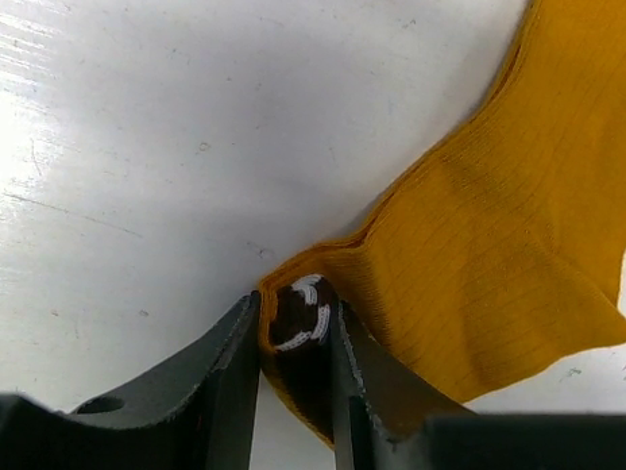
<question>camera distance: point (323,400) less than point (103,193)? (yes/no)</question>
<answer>No.</answer>
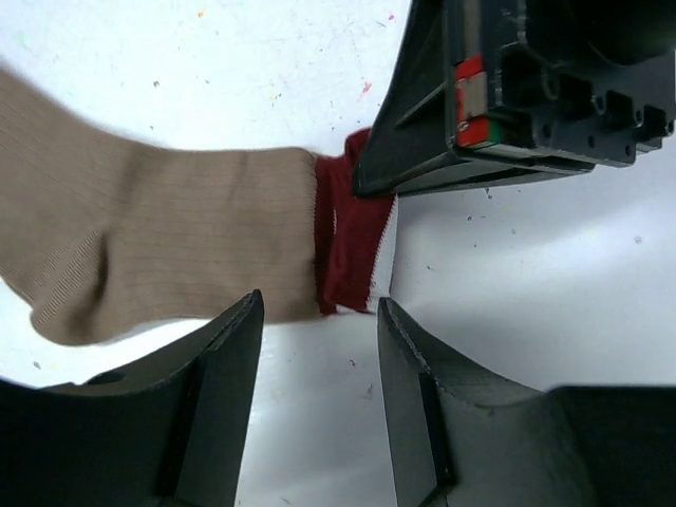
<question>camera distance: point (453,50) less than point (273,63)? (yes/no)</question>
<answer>Yes.</answer>
